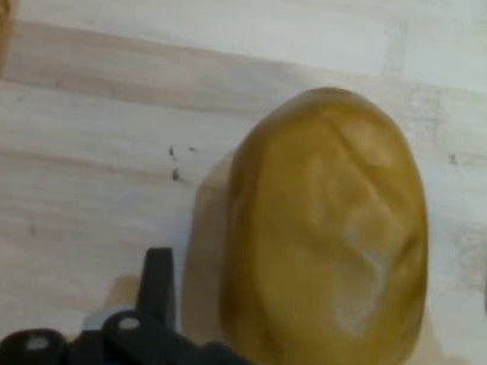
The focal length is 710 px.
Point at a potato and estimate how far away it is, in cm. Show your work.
Pixel: (325, 277)
Opposite edges: (227, 230), (427, 246)
Size in the image = sqrt((427 - 227)^2 + (246 - 230)^2) = 201 px
Real size: about 5.0 cm
Depth = focal length * real size / size in the image = 710 * 5.0 / 201 = 17.7 cm
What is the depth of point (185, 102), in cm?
24.7
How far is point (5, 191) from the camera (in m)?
0.233
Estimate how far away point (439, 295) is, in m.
0.229
